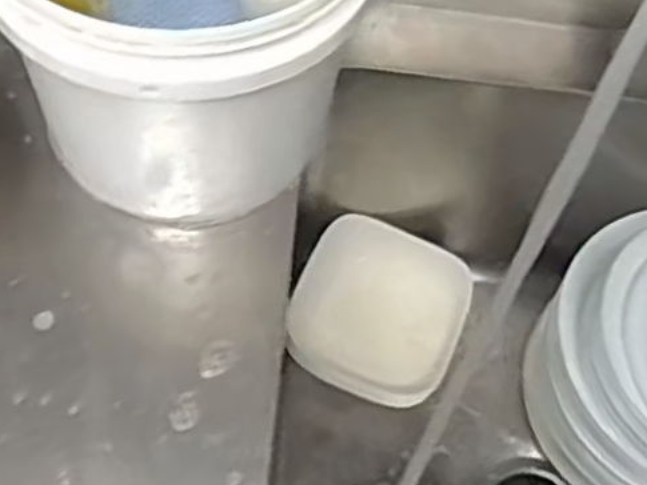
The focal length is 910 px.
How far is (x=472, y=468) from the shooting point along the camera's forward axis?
34.06 inches

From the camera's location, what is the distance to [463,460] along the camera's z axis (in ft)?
2.84

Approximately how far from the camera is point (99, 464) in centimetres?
52.8

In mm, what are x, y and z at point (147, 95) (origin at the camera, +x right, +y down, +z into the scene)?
(-87, -73, 447)

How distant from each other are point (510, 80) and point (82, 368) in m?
0.38

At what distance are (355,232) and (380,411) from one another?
6.47 inches

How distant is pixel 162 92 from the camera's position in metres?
0.45

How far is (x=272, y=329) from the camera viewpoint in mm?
571

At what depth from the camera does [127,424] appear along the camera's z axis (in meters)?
0.54

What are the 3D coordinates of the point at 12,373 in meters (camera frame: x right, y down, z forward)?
(-0.183, 0.076, 0.547)

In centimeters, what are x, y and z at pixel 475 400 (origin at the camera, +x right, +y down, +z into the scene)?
(14.3, 14.6, 87.9)

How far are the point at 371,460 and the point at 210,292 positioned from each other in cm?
33.6

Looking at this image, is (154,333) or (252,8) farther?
(154,333)

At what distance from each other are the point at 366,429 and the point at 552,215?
39.4 centimetres

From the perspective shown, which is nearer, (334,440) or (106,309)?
(106,309)

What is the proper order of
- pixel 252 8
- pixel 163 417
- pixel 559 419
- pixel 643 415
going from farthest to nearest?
pixel 559 419
pixel 643 415
pixel 163 417
pixel 252 8

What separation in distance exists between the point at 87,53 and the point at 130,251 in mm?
180

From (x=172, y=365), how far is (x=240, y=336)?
1.72 inches

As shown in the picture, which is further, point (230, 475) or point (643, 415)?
point (643, 415)

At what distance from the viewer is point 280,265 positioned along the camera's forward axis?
597 millimetres

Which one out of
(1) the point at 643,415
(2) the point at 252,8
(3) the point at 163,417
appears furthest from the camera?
(1) the point at 643,415

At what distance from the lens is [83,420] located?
539 millimetres

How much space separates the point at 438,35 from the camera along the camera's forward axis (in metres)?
0.70
